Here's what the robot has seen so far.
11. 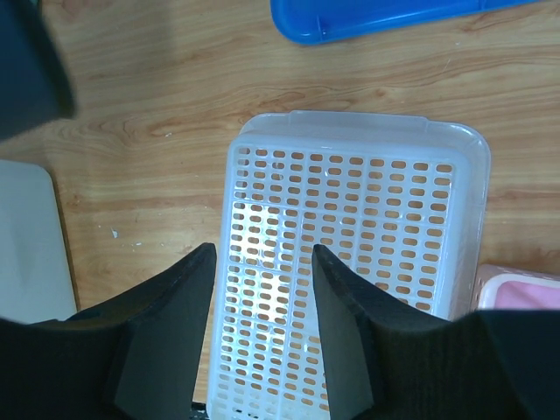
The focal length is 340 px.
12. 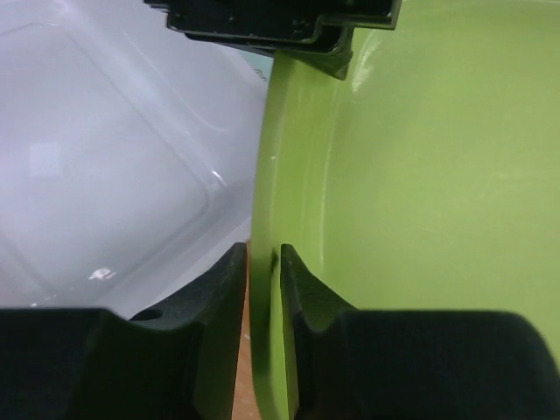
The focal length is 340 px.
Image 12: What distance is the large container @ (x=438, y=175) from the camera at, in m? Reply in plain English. The distance from the camera to the large container @ (x=438, y=175) is 0.192 m.
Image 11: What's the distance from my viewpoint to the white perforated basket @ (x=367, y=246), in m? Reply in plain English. In camera coordinates, the white perforated basket @ (x=367, y=246) has a depth of 0.268 m.
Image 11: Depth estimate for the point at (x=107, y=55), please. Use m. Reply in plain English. The distance from the camera to the point at (x=107, y=55) is 0.454 m.
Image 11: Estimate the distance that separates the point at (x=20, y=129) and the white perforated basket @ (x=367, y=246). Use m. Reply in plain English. The white perforated basket @ (x=367, y=246) lies at a distance from the point at (x=20, y=129) of about 0.276 m.
